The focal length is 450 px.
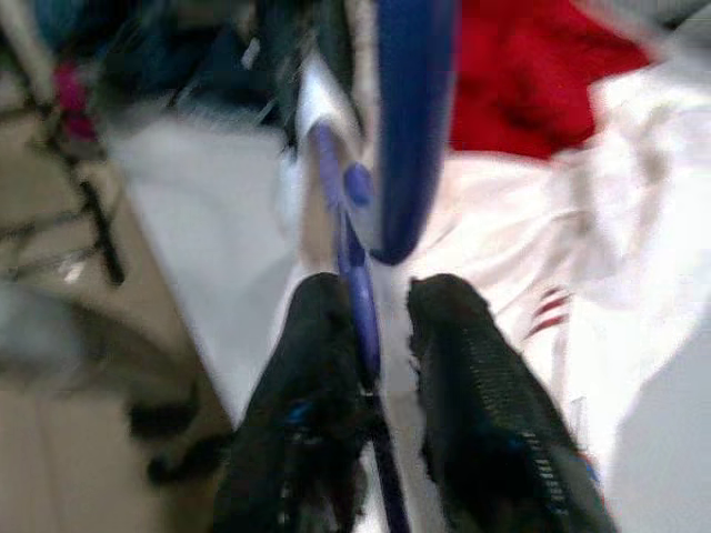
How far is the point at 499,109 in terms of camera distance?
1.115 feet

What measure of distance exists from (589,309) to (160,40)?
1.294ft

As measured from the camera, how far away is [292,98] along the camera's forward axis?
5.87 inches

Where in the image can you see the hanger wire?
(356, 268)

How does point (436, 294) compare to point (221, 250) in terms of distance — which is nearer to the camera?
point (436, 294)

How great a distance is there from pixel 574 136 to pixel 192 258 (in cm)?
31.7

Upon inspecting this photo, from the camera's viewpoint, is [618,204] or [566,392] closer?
[566,392]

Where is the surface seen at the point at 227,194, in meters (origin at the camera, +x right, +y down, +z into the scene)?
(-0.098, -0.057, 0.348)

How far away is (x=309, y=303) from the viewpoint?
83 millimetres

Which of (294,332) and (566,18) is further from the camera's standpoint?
(566,18)

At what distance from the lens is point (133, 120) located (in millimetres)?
392

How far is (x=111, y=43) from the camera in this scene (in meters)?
0.368

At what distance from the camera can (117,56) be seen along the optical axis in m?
0.371

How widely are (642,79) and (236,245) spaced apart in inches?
16.89

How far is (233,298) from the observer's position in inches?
11.45

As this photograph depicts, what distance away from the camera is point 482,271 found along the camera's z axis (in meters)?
0.315

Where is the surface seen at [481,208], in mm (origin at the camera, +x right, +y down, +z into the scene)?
(96, -44, 329)

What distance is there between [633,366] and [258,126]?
1.097 feet
